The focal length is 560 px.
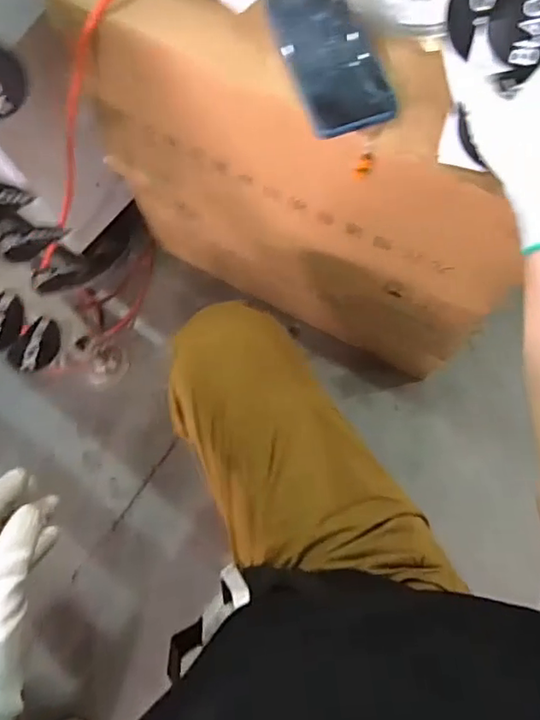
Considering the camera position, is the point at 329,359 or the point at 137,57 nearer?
the point at 137,57

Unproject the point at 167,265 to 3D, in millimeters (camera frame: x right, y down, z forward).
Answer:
(-185, -175, 1016)

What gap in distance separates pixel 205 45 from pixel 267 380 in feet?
1.050

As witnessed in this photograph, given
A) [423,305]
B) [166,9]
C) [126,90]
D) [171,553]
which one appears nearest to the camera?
[166,9]

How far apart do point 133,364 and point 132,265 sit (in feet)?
0.594

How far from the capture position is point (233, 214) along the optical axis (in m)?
0.720

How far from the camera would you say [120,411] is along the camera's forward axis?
99.1 cm

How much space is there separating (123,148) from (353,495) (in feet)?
1.637

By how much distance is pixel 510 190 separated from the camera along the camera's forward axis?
36.9 cm

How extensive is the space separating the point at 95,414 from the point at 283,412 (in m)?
0.549

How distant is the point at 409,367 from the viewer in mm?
943

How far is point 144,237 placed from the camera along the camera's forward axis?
3.447 ft

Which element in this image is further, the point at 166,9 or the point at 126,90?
the point at 126,90

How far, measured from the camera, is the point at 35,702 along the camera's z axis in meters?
0.823

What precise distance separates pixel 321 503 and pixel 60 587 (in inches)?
24.02

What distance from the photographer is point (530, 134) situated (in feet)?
1.174

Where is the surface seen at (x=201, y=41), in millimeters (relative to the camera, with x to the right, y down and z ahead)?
(-66, -299, 491)

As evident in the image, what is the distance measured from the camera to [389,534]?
0.524 meters

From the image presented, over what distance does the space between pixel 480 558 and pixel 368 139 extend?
692 millimetres

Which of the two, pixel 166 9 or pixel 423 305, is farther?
pixel 423 305

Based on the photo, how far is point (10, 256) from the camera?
0.617m

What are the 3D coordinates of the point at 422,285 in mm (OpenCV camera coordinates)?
(172, -85, 618)

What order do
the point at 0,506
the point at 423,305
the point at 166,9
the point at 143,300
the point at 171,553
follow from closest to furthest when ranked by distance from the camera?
1. the point at 0,506
2. the point at 166,9
3. the point at 423,305
4. the point at 171,553
5. the point at 143,300
